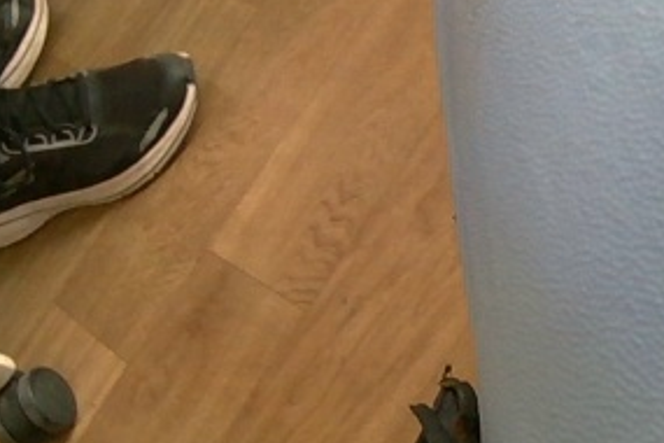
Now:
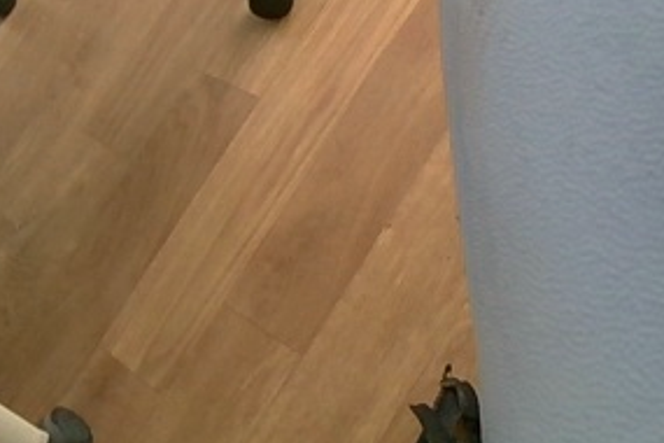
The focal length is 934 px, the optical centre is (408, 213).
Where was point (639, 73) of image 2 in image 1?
moved
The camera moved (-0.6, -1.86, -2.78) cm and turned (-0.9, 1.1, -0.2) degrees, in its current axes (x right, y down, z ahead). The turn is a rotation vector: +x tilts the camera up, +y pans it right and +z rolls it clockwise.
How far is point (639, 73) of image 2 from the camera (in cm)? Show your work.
In image 1: it moved, so can't triangulate
Estimated depth ≈ 6.5 cm
